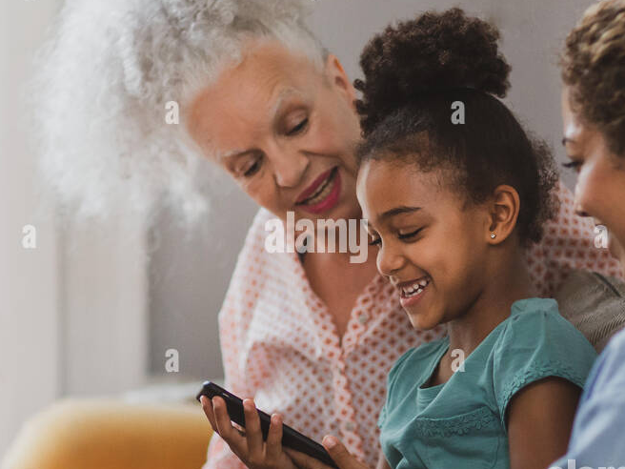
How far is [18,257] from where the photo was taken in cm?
206

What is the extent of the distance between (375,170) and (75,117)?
1.67ft

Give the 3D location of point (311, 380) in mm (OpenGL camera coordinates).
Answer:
(-2, -177, -1229)

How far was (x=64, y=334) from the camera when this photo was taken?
2067 mm

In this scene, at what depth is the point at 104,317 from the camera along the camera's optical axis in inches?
79.5

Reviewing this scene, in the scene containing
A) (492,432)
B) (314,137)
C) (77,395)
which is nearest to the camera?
(492,432)

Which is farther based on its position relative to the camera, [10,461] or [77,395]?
[77,395]

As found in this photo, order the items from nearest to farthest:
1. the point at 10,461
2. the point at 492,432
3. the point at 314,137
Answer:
the point at 492,432, the point at 314,137, the point at 10,461

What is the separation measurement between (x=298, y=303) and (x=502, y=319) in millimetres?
304

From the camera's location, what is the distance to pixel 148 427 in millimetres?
1587

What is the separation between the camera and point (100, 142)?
137 centimetres

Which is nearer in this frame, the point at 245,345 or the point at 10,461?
the point at 245,345

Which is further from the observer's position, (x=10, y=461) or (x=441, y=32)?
(x=10, y=461)

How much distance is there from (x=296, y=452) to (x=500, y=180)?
35cm

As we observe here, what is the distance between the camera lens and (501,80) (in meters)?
1.10

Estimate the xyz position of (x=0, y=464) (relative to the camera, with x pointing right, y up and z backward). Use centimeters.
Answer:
(-60, -44, -193)

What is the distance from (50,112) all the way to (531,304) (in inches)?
30.4

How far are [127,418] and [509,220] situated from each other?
2.62 ft

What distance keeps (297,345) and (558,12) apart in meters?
0.50

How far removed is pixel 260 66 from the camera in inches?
49.7

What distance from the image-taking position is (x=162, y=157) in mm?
1380

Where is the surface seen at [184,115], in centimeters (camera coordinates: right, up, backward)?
(-16, 15, -130)

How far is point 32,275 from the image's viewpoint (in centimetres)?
208
